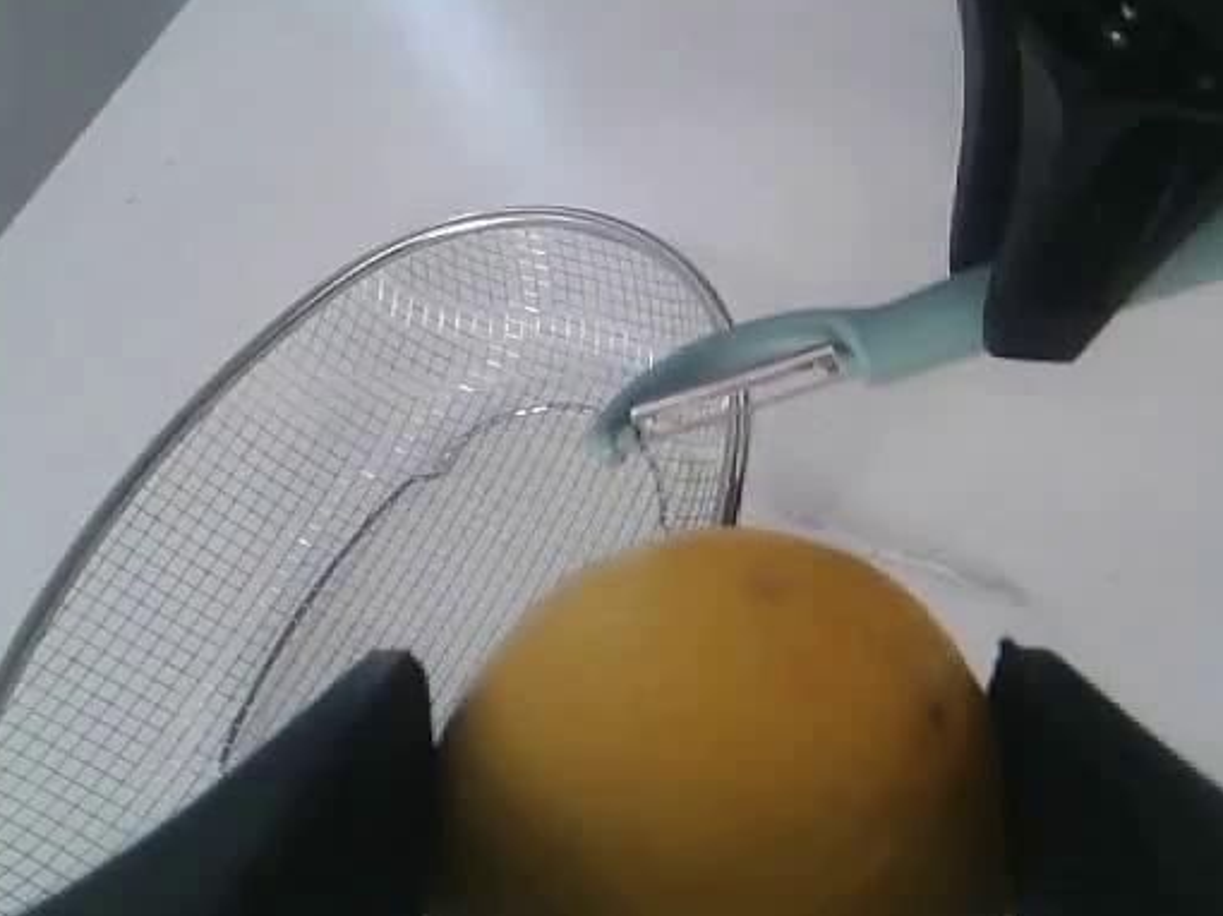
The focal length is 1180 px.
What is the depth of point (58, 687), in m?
0.390
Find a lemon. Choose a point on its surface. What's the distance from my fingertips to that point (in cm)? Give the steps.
Where the fingertips would meet: pixel (710, 733), depth ≈ 12.0 cm
Lemon: pixel (720, 797), depth ≈ 9.6 cm
Forward = object depth - fingertip depth = 9.6 - 12.0 = -2.4 cm
Right of the fingertips ≈ 0.1 cm
Down from the fingertips ≈ -0.1 cm
Straight-line distance = √(forward² + right² + down²) = √((-2.4)² + 0.1² + (-0.1)²) = 2.4 cm
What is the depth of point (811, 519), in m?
0.391
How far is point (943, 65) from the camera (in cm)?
47.0
